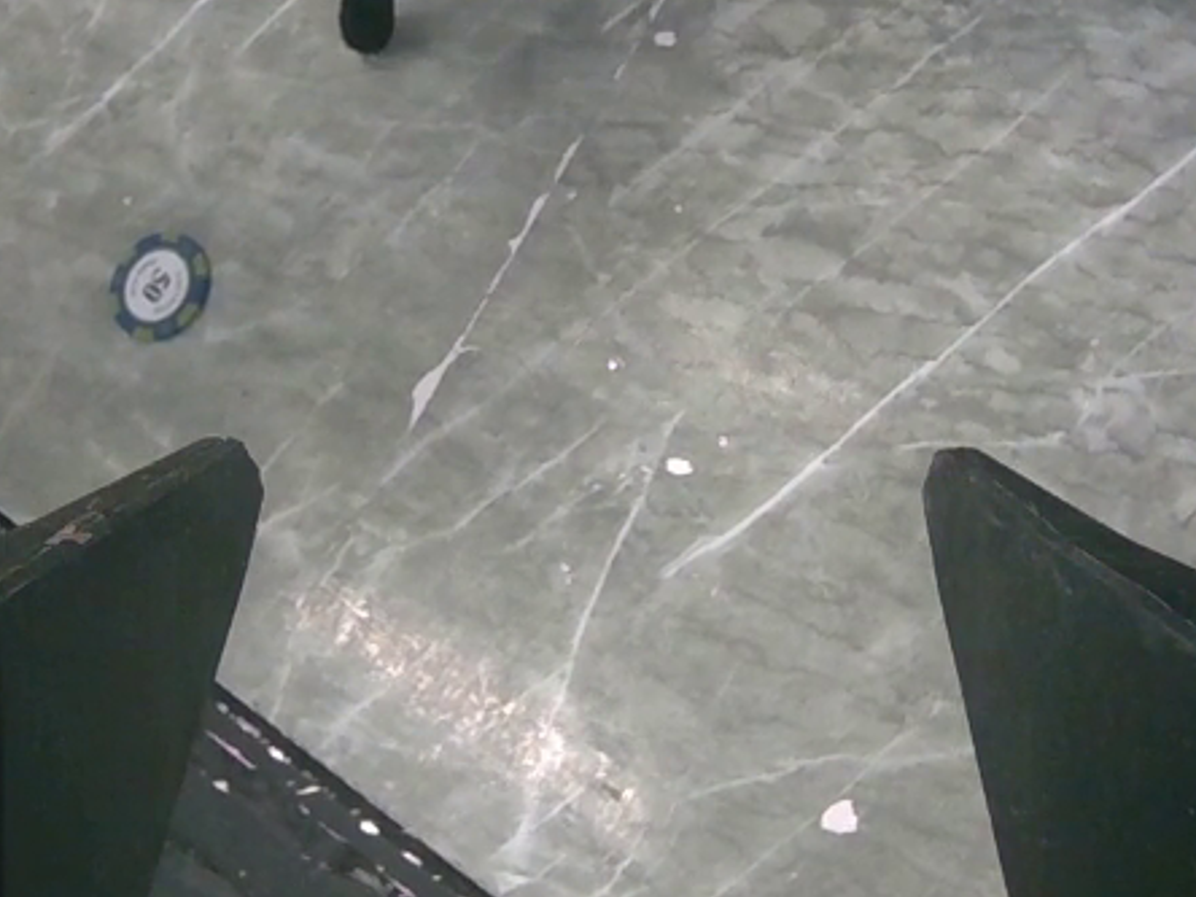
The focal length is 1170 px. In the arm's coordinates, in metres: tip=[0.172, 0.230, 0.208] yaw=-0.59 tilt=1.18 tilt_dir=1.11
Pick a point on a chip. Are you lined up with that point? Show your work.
Chip: pixel (165, 270)
Spot straight below the gripper: (817, 577)
Error right in the image: about -0.227 m
Error up in the image: about 0.110 m
Image right, in the arm's axes = (cos(yaw), sin(yaw)) = (cos(-0.59), sin(-0.59)) = (0.831, -0.556)
Image up, in the arm's axes = (-sin(yaw), cos(yaw)) = (0.556, 0.831)
Move = error right * image right + error up * image up = -0.227 * (0.831, -0.556) + 0.110 * (0.556, 0.831) = (-0.127, 0.218) m
Goal = tip + move = (0.172, 0.230) + (-0.127, 0.218) = (0.045, 0.448) m
Length of the move = sqrt((-0.127)^2 + 0.218^2) = 0.252 m
Lined up (within 0.02 m)? 0.252 >= 0.02, so no
